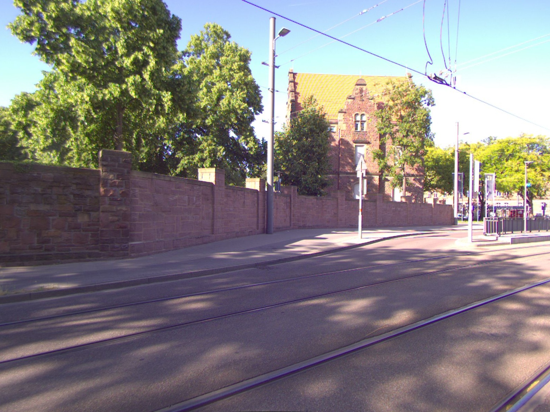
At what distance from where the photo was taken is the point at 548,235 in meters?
19.9

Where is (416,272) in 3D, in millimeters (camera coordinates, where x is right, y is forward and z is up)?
(3452, 8247, -1563)

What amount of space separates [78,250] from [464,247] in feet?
44.3

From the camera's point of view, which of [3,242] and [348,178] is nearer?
[3,242]

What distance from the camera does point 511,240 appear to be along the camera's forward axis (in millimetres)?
17156

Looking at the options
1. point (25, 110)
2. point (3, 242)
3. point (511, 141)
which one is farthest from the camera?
point (511, 141)

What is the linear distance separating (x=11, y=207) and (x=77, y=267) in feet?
6.94

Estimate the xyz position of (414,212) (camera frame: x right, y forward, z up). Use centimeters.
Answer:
(1308, 3182, -56)

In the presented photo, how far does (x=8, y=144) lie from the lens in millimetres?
59110

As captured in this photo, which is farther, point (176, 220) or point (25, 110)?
point (25, 110)

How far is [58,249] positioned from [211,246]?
14.1 feet

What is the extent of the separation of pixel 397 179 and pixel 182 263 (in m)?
36.8

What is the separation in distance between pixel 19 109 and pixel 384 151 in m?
38.9

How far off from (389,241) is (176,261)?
10.8 metres

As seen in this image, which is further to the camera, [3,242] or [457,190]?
[457,190]

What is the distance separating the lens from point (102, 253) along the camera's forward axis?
8732 millimetres

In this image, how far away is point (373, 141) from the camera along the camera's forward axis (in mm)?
43702

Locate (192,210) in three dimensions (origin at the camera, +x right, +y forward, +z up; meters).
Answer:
(-2.89, 11.81, -0.16)

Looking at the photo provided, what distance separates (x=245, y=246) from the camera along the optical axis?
1145 cm

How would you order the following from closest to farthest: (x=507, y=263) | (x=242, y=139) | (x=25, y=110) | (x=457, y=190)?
(x=507, y=263) < (x=25, y=110) < (x=242, y=139) < (x=457, y=190)

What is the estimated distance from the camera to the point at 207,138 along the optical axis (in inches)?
1263

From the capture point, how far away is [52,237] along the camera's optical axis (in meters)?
8.19

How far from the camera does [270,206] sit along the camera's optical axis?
17040 millimetres
